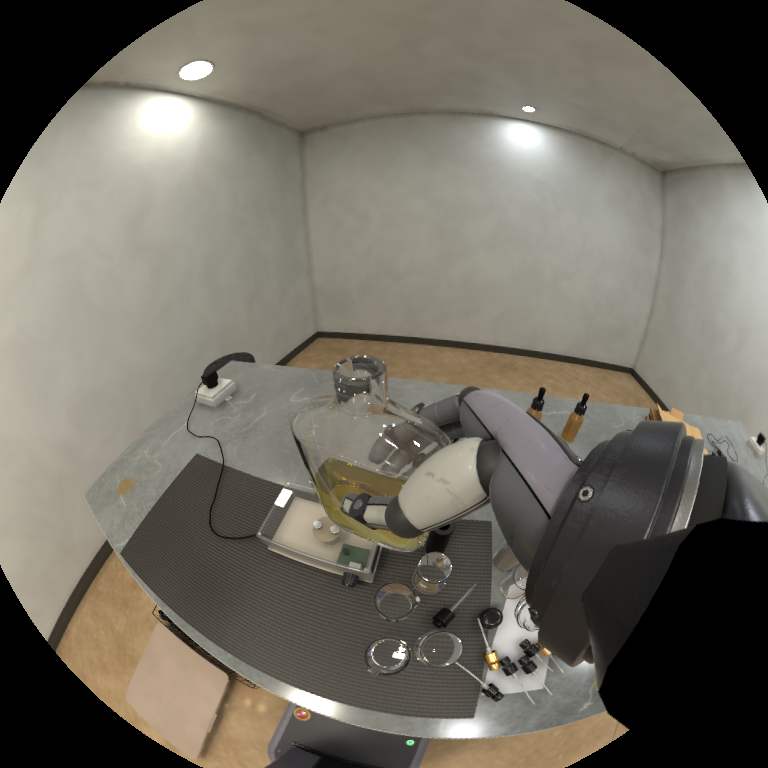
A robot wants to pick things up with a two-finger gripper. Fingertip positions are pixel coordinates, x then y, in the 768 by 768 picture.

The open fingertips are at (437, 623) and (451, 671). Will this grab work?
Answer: Yes

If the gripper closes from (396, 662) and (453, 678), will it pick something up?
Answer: No

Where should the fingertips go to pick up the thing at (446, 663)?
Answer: [[432, 673], [443, 623]]

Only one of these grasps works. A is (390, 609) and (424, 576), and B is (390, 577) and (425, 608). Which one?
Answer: B

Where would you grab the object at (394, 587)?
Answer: [[365, 602], [427, 603]]

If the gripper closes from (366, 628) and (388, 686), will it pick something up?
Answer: Yes

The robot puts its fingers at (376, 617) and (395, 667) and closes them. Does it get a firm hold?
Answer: No

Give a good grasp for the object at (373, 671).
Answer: [[383, 677], [392, 632]]

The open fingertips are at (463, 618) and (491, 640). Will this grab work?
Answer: No

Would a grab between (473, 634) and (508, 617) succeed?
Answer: Yes

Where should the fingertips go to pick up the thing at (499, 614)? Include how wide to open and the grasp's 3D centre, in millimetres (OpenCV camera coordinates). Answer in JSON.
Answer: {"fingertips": [[482, 602], [493, 636]], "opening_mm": 49, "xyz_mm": [121, 273, 189]}

